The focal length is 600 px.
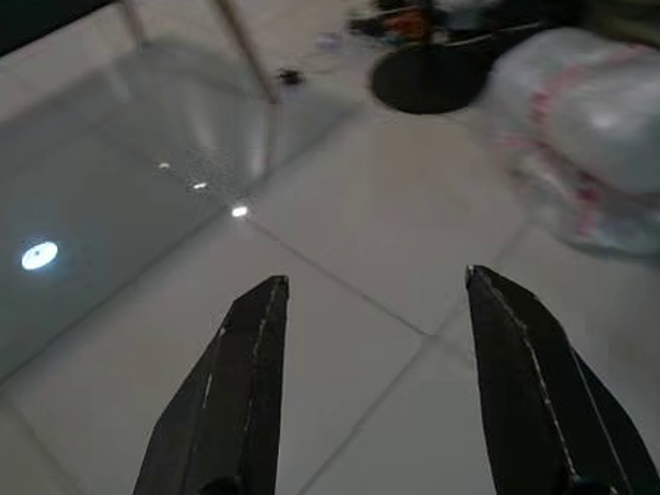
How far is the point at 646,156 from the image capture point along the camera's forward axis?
37.58 inches

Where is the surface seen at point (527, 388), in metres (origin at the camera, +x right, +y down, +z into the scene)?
(0.027, 0.019, 0.082)

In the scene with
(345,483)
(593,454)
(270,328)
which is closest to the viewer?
(593,454)

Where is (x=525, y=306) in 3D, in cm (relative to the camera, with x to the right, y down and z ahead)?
(3.0, 0.9, 9.3)

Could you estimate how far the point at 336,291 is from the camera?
1.094 m

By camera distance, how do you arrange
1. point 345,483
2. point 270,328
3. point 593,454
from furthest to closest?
point 345,483
point 270,328
point 593,454

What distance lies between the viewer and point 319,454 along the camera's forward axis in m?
0.912

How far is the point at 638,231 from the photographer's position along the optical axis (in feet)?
3.467

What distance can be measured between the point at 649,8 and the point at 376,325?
0.755 meters

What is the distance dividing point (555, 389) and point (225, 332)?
4.7 cm

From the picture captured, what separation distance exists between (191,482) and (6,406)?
3.603ft

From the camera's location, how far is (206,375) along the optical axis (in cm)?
8.5

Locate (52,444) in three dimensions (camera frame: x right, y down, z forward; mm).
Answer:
(-435, 307, 954)

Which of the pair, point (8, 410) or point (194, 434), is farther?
point (8, 410)

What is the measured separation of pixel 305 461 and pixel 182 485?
88.6 cm

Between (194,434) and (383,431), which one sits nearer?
(194,434)

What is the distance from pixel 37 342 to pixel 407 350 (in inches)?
25.90

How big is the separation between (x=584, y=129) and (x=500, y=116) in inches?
10.02

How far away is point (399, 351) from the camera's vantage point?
1004 mm

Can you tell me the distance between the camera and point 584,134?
3.224 feet

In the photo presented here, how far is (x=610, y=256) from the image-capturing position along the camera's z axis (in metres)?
1.085

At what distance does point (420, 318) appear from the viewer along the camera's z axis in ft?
3.408
